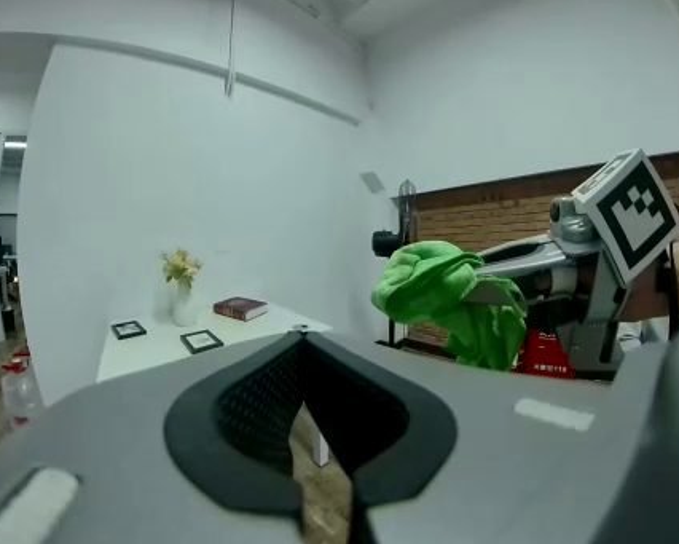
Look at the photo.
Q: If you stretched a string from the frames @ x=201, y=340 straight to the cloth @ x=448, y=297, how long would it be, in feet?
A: They're about 2.7 feet apart.
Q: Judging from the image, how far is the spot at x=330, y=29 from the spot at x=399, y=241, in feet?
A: It comes to 6.7 feet.
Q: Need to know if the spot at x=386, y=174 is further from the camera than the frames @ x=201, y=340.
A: yes
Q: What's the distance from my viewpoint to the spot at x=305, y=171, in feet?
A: It's about 5.0 feet away.
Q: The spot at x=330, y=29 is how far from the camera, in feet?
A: Looks like 5.0 feet.
